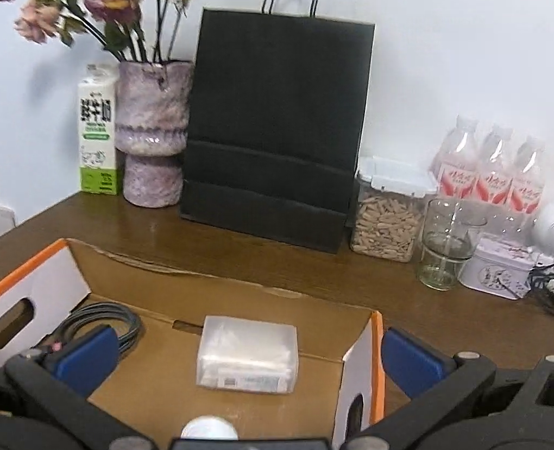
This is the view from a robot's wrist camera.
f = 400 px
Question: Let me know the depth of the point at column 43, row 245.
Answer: 0.509m

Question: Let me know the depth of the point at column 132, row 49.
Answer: 0.544m

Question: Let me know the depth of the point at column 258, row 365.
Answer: 0.320m

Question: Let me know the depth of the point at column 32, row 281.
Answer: 0.339m

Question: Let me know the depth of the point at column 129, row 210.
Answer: 0.641m

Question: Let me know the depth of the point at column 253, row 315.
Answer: 0.379m

